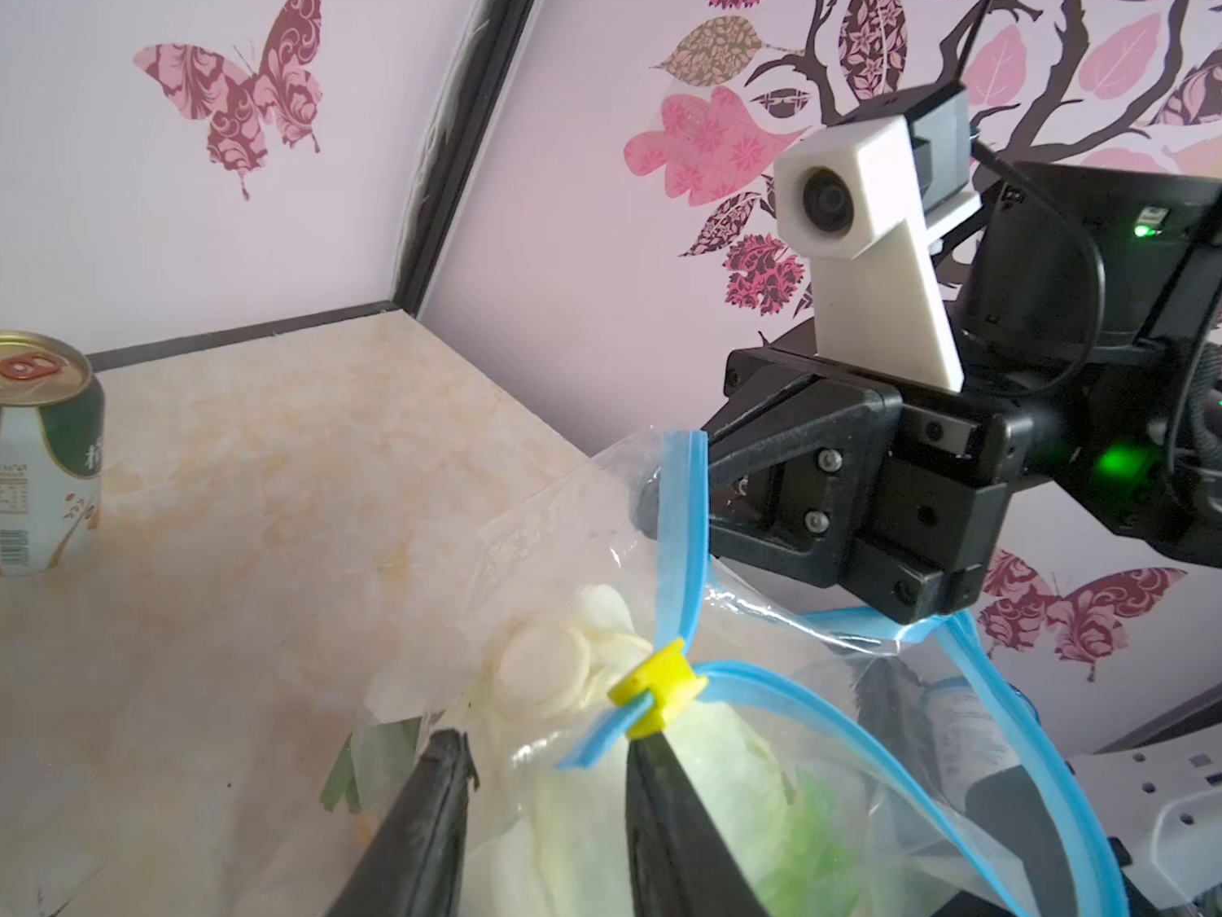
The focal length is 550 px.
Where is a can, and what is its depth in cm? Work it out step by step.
Pixel: (9, 394)
Opposite edges: (8, 330), (21, 573)
Span in the image = sqrt((21 - 8)^2 + (573 - 330)^2) = 243 px
Physical span: about 12.0 cm
Distance from the camera = focal length * physical span / span in the image = 550 * 12.0 / 243 = 27.2 cm
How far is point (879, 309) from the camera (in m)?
0.181
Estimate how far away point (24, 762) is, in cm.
24.8
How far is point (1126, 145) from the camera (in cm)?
46.8
